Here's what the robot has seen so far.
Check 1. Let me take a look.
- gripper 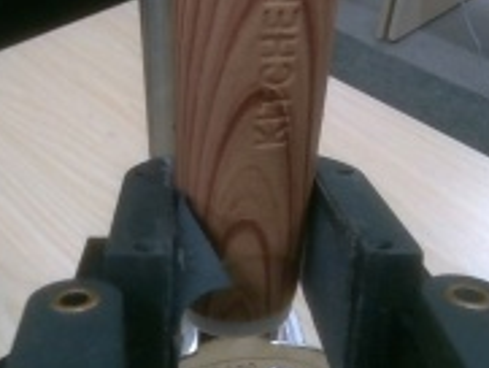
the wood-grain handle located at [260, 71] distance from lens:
3.3 inches.
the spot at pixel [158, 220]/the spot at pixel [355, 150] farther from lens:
The spot at pixel [355, 150].
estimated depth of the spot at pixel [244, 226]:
3.7 inches.
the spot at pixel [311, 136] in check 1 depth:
3.6 inches.
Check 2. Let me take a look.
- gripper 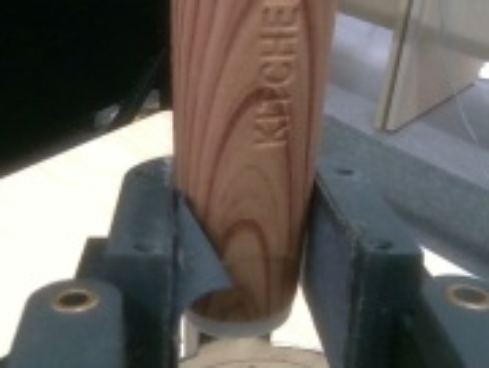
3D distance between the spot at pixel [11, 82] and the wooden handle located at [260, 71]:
57.4 inches.
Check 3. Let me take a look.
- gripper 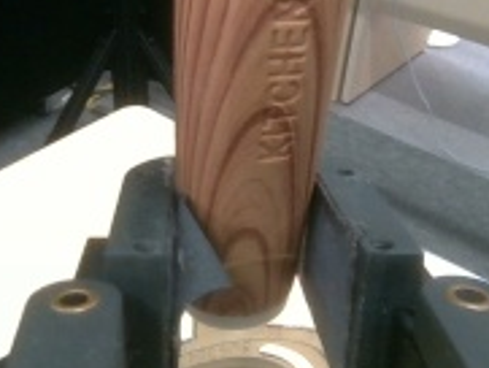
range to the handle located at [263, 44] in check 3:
3.2 inches.
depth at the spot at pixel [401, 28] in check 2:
69.5 inches.
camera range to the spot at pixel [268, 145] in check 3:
3.5 inches.
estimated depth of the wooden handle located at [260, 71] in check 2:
3.3 inches.
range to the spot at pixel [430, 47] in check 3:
91.0 inches.
